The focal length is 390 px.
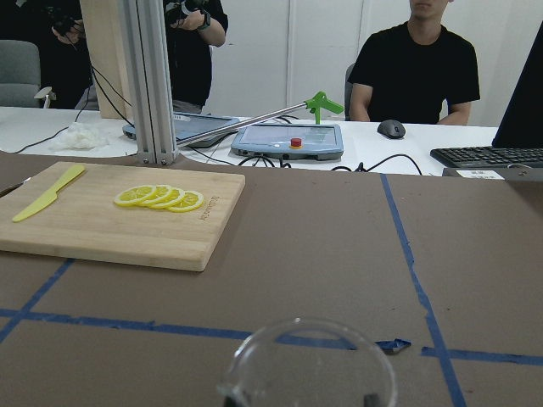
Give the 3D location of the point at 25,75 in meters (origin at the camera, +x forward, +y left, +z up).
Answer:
(2.339, 1.481, 0.757)

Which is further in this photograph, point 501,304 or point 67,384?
point 501,304

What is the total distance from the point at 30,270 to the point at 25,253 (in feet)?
0.123

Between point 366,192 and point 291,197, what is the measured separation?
122mm

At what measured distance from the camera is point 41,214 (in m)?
0.512

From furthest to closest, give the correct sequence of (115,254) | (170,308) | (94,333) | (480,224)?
(480,224) > (115,254) > (170,308) > (94,333)

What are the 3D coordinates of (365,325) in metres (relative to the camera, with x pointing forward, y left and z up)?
(0.373, -0.088, -0.117)

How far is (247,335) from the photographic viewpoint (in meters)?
0.361

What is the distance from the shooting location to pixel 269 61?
2.444 meters

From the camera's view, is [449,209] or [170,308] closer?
[170,308]

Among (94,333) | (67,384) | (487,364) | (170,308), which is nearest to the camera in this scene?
(67,384)

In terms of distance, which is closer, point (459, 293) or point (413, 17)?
point (459, 293)

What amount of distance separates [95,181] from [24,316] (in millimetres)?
273

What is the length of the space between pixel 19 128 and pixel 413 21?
1467 mm

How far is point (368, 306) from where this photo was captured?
0.396 meters

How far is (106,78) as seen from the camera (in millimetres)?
1281

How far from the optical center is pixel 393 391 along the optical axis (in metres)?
0.308

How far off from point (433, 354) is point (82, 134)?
1.048 meters

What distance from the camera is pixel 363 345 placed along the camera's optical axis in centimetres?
34.6

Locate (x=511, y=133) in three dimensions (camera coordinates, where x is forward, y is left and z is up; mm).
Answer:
(701, -427, 123)

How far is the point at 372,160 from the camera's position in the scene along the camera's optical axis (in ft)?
3.342

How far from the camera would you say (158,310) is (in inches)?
15.21

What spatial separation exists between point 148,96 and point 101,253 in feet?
0.992
